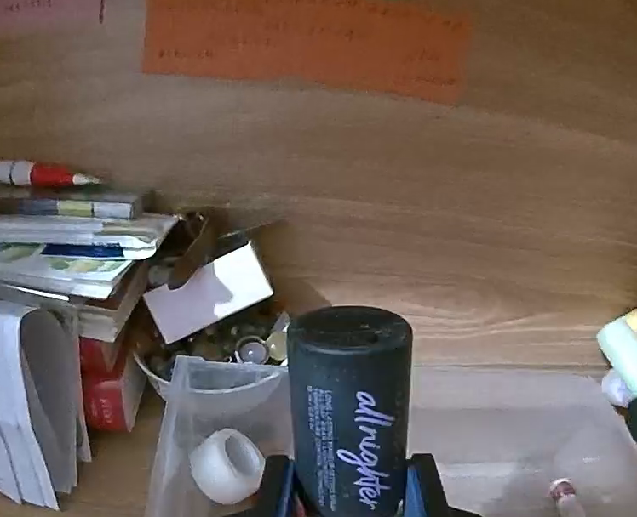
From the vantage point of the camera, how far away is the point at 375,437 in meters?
0.098

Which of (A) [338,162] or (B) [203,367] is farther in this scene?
(A) [338,162]

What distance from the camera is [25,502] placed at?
0.827 feet

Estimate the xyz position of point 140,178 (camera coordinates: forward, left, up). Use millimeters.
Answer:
(342, 122, 58)

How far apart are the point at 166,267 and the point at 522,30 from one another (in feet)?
0.915

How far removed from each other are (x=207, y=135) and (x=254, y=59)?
59 mm

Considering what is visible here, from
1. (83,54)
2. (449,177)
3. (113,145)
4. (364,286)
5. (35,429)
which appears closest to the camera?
(35,429)

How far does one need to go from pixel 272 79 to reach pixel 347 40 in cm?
5.3

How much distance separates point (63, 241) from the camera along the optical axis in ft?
0.831

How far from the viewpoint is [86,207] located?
11.74 inches

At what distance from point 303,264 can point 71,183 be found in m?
0.174

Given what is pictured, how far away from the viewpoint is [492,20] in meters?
0.311

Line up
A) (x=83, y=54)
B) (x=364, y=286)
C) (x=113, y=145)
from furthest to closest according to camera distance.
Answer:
(x=364, y=286) → (x=113, y=145) → (x=83, y=54)

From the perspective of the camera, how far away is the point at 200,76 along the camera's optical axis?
1.047 ft

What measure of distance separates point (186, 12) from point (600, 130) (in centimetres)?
30.0

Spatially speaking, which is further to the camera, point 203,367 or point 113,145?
point 113,145

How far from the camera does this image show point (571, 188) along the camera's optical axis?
364mm

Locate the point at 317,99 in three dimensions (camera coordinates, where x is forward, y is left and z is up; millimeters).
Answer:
(331, 2, 104)

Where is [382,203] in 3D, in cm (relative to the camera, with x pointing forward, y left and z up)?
(36.5, -4.5, 3.9)

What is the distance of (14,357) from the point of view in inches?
8.01

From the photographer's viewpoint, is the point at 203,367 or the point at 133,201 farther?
the point at 133,201

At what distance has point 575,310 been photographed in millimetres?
411

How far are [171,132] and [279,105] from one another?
0.239ft
